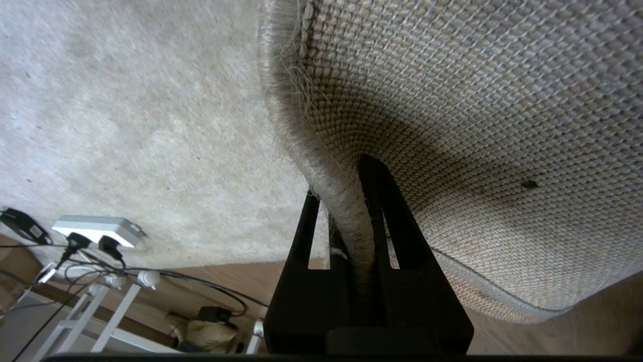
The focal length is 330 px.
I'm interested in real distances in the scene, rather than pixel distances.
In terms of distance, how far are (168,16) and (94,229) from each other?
0.498 metres

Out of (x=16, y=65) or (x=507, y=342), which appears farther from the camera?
(x=507, y=342)

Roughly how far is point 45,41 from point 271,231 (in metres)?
0.309

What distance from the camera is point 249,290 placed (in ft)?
2.438

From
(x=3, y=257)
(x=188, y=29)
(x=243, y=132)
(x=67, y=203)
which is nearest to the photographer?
(x=188, y=29)

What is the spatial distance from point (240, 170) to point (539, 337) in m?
0.556

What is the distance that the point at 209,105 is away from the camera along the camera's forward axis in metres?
0.291

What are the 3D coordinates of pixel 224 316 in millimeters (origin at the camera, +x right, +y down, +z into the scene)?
(-292, 385, 959)

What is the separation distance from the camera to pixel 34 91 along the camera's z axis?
0.337 metres

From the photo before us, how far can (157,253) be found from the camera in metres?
0.677

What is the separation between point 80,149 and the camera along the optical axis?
0.411 m

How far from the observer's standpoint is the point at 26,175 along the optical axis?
52.0 cm

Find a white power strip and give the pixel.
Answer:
[96,228]

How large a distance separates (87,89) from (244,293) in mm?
575

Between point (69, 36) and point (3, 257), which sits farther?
point (3, 257)

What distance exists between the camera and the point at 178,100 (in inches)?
11.62

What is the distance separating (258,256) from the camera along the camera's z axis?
0.543m

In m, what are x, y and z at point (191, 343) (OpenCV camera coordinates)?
(-0.477, 0.567, 1.169)
